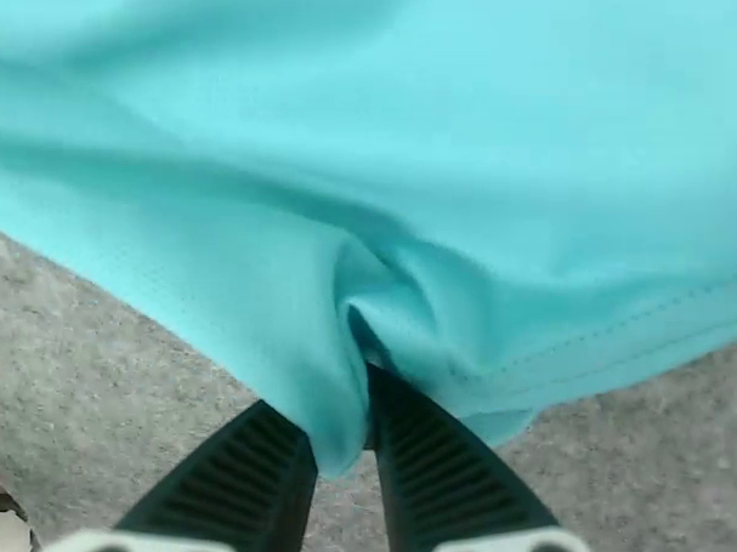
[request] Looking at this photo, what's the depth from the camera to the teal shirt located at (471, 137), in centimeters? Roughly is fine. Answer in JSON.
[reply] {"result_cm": 11}
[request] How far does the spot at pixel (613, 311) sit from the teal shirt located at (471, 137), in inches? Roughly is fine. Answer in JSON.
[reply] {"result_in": 2}
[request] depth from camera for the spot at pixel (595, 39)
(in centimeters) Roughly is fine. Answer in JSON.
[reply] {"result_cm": 10}
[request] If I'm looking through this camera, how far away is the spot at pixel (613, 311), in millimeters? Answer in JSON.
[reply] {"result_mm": 119}
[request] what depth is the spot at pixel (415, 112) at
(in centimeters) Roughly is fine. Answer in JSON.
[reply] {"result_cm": 11}
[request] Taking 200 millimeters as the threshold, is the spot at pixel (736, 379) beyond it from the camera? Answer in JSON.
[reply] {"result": false}
